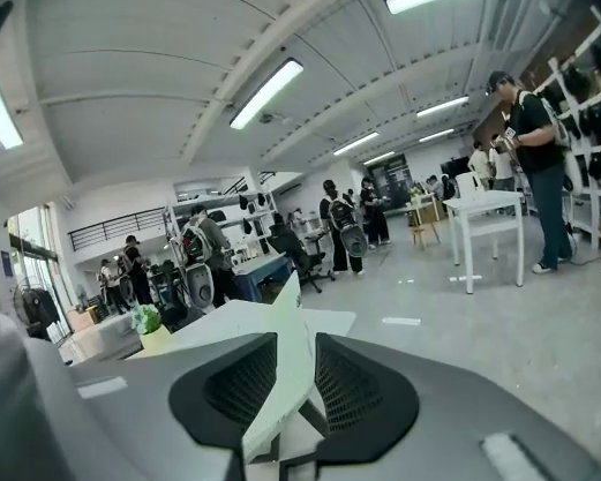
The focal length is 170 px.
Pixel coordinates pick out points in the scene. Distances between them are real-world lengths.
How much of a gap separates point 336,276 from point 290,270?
86.1 centimetres

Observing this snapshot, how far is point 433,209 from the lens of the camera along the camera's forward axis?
13.175 ft

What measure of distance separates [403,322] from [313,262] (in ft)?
4.645

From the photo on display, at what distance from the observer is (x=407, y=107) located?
3.119 metres

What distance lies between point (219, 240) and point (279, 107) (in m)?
2.315

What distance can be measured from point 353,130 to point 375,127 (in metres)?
0.648

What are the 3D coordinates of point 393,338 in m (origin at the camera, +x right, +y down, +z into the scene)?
(0.725, 0.746, 1.138)

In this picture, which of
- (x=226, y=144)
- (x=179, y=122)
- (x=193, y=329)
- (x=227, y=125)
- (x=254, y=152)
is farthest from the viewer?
(x=254, y=152)

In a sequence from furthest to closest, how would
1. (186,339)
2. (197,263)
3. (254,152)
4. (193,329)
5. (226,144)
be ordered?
(254,152)
(226,144)
(197,263)
(193,329)
(186,339)

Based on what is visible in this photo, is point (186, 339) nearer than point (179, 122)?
Yes

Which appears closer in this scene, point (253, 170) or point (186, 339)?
point (186, 339)

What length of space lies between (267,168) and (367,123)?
2.742m

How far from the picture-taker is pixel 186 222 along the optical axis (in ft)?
7.589

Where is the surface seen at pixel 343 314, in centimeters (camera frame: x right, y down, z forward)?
(12.0, 20.6, 45.6)

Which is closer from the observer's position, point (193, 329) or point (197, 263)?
point (193, 329)

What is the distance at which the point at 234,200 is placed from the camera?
301.2 cm

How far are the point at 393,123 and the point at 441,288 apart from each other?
4351mm

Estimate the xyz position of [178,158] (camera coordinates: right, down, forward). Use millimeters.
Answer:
(-2194, -1512, 2613)

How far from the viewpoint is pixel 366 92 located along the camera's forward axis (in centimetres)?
237.3

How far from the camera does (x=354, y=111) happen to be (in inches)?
120.03

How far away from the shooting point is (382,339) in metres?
1.170

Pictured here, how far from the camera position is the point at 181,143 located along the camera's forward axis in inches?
91.28

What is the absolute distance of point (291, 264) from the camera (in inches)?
96.08
